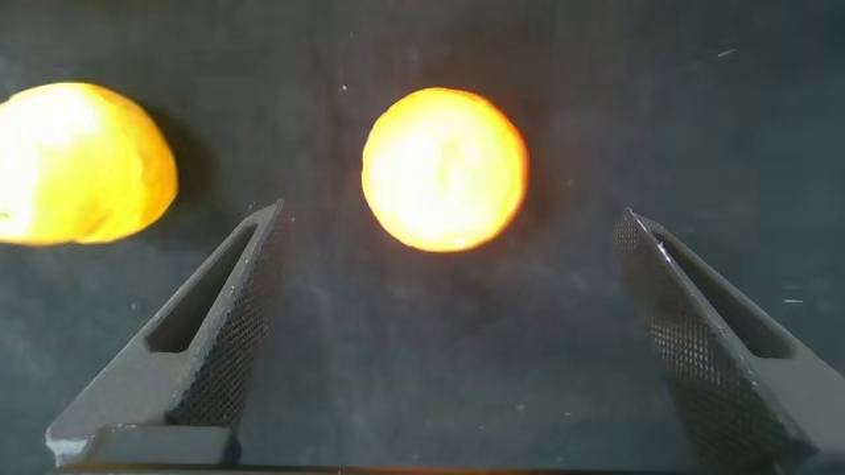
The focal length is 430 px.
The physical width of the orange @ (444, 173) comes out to 64 millimetres.
